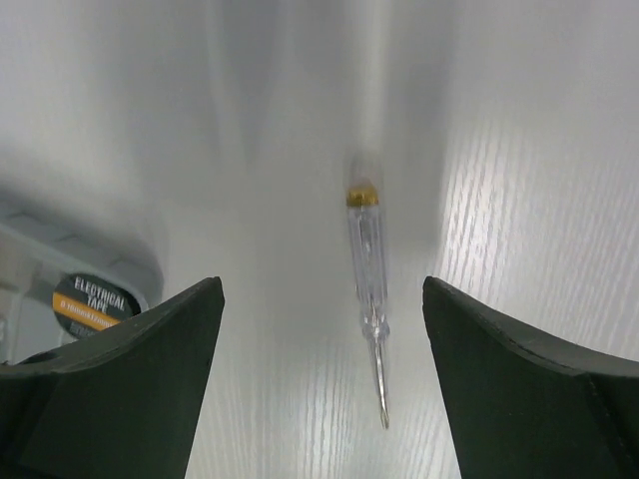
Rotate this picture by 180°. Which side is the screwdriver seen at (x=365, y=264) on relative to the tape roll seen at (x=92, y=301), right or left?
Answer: left
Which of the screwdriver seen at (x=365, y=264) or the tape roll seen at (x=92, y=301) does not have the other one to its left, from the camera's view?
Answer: the tape roll
